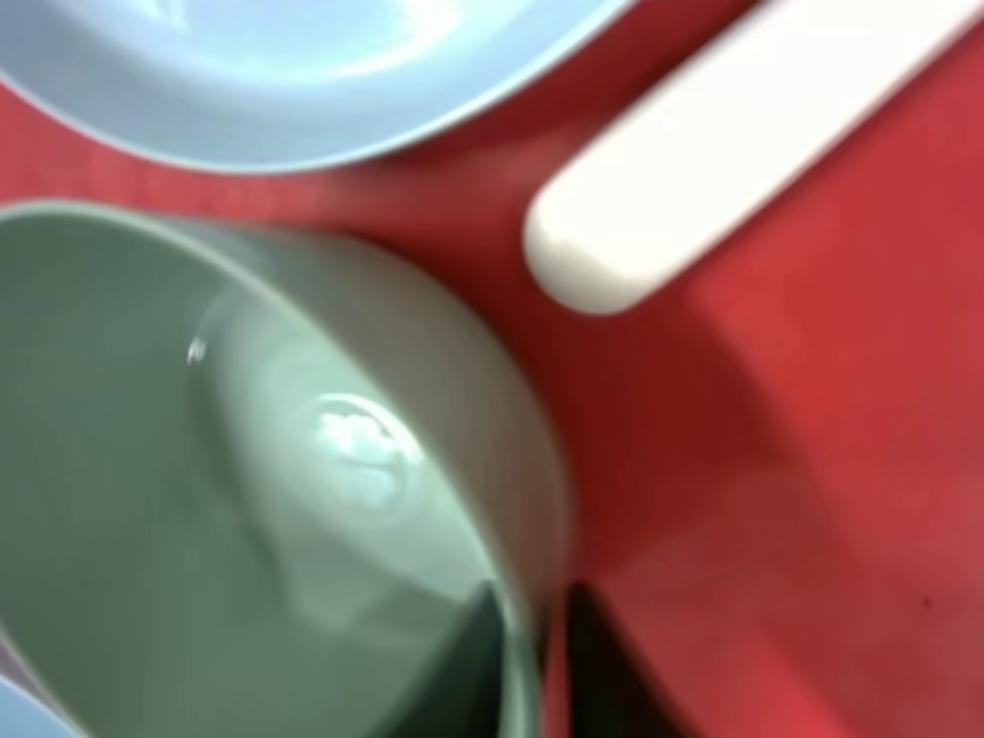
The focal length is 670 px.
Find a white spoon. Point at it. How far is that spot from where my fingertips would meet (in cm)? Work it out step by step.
Where the fingertips would meet: at (534, 611), depth ≈ 9.5 cm
White spoon: at (700, 154), depth ≈ 9.0 cm
Forward = object depth - fingertip depth = 9.0 - 9.5 = -0.5 cm
Right of the fingertips ≈ 2.2 cm
Down from the fingertips ≈ -6.3 cm
Distance = √(forward² + right² + down²) = √((-0.5)² + 2.2² + (-6.3)²) = 6.7 cm
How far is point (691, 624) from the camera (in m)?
0.128
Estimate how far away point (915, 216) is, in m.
0.090
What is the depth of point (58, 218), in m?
0.099
